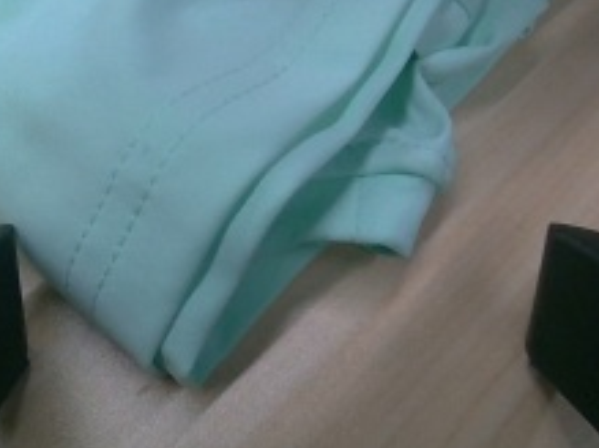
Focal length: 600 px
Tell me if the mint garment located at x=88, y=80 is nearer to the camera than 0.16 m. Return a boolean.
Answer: True
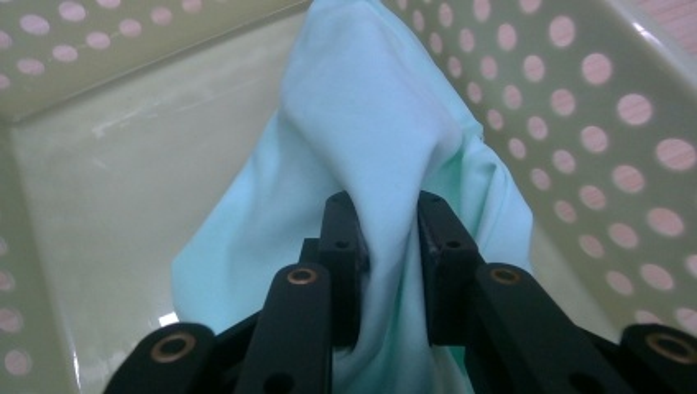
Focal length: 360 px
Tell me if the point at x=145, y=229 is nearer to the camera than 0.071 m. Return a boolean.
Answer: False
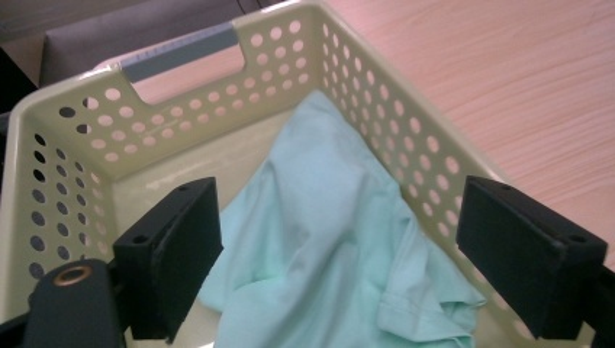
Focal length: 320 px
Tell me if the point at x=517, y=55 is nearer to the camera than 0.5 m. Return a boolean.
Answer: True
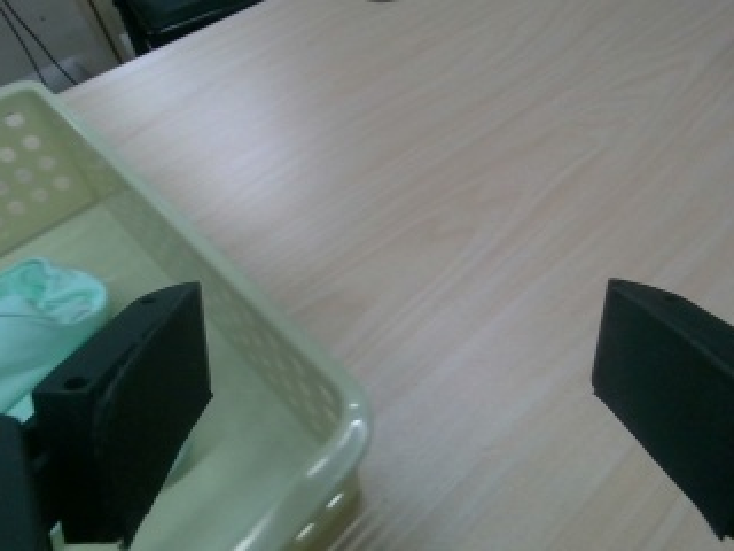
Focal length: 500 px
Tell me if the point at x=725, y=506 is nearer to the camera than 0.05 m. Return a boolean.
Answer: False
